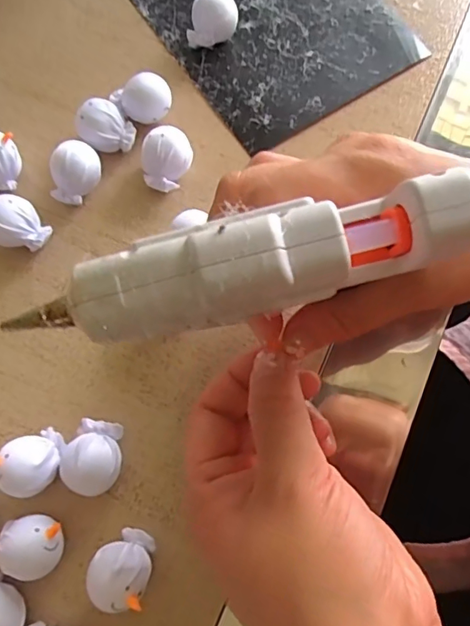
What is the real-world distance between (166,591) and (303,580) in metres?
0.11

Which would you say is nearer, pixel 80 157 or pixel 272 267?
pixel 272 267

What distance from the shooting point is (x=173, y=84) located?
295mm

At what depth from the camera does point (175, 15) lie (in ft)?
1.00

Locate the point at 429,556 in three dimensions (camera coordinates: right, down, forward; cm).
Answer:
(10.7, 13.4, 27.2)

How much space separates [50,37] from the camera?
306 mm

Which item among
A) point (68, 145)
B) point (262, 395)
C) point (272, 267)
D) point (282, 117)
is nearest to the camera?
point (272, 267)

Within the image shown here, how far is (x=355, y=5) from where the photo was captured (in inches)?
12.05

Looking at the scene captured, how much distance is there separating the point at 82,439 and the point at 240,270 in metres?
0.14

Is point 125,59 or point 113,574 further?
point 125,59

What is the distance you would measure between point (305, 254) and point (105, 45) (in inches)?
9.87

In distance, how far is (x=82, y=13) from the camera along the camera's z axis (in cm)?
31.1

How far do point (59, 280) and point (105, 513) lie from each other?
118mm

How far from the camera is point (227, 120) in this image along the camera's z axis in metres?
0.28

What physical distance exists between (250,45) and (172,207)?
4.61 inches

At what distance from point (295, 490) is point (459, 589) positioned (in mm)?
176

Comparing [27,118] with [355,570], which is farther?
[27,118]

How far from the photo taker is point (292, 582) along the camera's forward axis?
137mm

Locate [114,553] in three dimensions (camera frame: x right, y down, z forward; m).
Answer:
(-0.050, 0.100, 0.206)

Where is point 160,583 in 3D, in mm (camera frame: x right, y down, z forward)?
(-33, 119, 218)

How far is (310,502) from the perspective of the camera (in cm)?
14.7

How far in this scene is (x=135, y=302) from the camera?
0.13m

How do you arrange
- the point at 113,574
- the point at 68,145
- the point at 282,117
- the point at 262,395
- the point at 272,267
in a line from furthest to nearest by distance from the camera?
1. the point at 282,117
2. the point at 68,145
3. the point at 113,574
4. the point at 262,395
5. the point at 272,267
